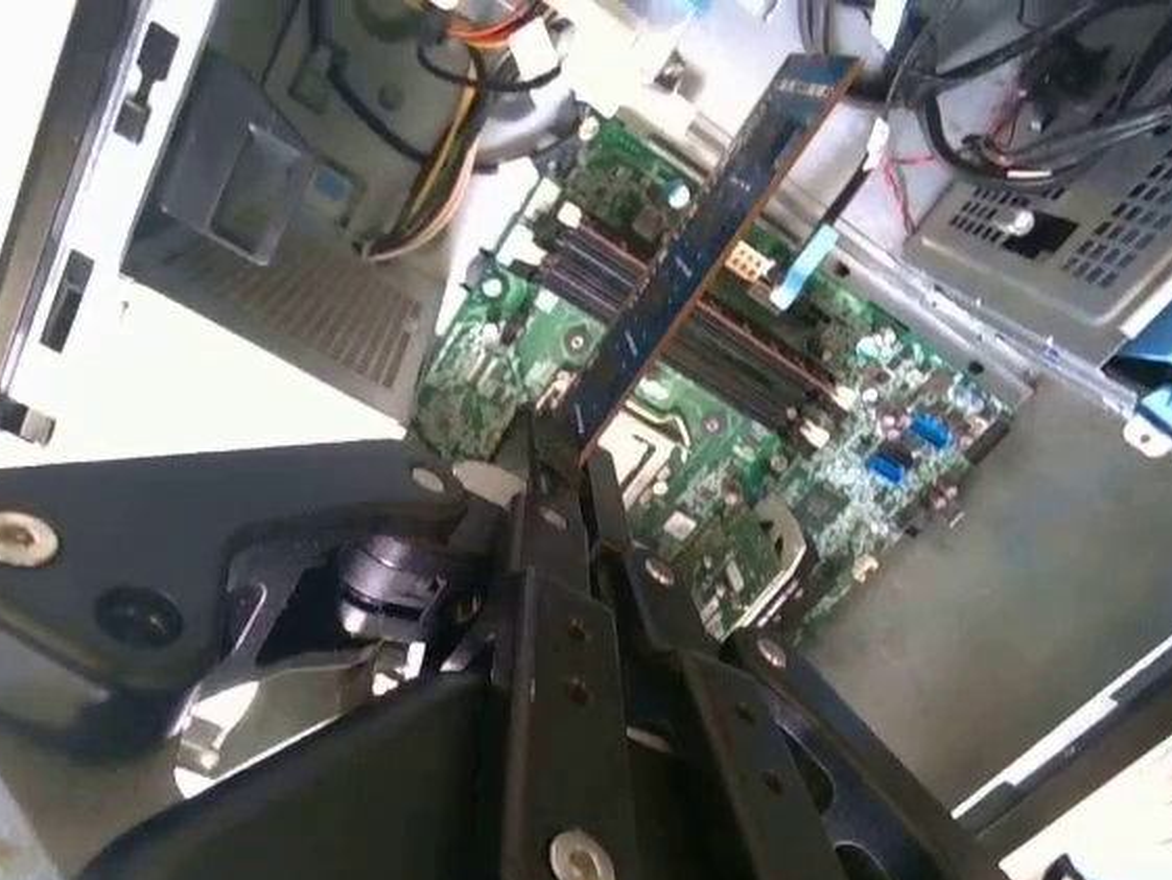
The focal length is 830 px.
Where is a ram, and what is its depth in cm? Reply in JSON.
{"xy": [705, 228], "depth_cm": 14.7}
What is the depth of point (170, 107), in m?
0.178
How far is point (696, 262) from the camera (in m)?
0.145
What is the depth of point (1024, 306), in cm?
27.4
